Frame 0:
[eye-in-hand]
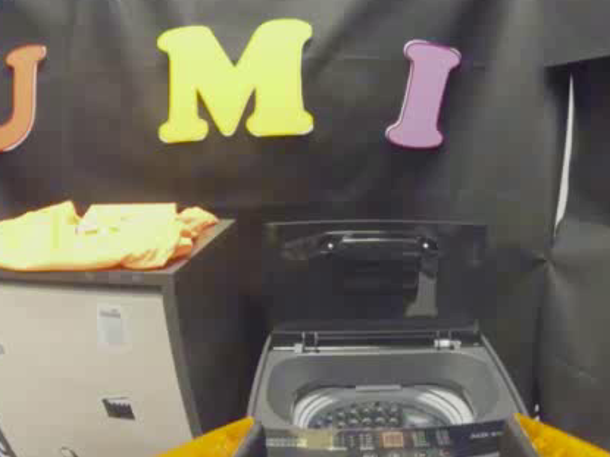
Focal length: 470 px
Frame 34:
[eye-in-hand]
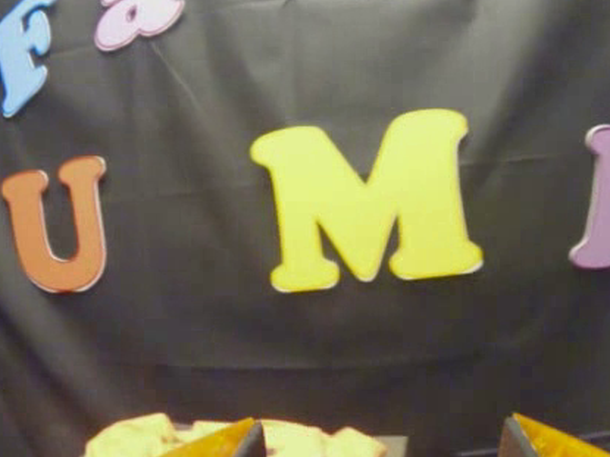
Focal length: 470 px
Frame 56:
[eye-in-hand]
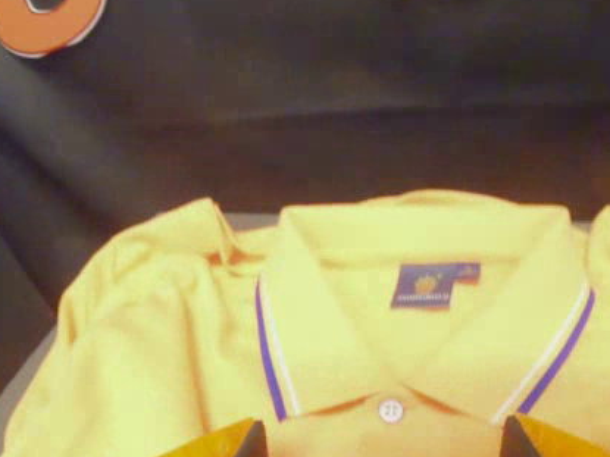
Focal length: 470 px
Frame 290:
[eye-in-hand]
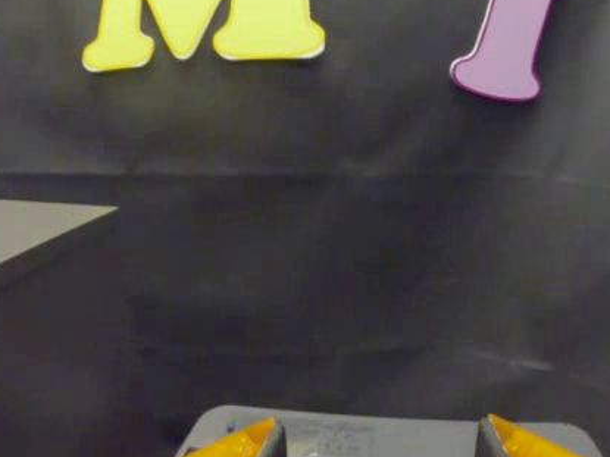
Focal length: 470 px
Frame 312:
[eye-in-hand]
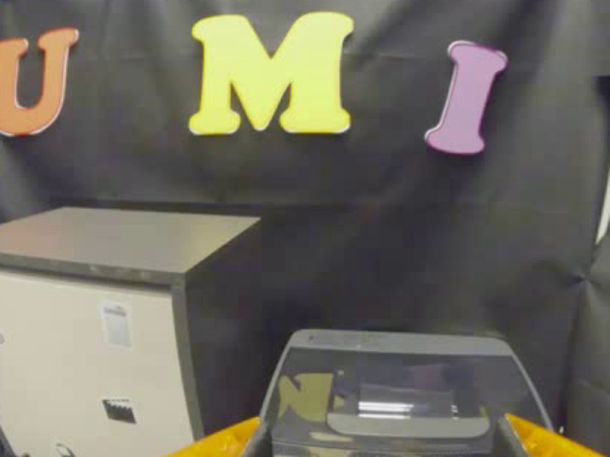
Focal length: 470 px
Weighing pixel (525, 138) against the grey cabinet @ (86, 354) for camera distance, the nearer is the grey cabinet @ (86, 354).
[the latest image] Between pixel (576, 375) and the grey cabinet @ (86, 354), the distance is 936 mm.
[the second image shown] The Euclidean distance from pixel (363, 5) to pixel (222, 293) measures 655 mm.
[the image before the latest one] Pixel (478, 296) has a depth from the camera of 495 mm.
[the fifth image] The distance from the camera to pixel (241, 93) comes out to 853 mm.
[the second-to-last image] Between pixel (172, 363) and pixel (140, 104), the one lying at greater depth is pixel (172, 363).
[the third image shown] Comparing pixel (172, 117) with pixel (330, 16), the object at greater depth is pixel (172, 117).
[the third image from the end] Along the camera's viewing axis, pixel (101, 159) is 720 mm out.
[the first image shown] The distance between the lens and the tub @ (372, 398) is 748 mm.
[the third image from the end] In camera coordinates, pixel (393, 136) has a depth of 578 mm.
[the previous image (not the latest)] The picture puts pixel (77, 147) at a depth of 500 mm.
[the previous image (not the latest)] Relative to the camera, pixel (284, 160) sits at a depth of 478 mm.
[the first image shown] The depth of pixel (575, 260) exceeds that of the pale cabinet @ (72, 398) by 377 mm.
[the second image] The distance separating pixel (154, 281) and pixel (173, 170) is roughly 245 mm.
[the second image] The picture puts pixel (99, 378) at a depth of 945 mm.
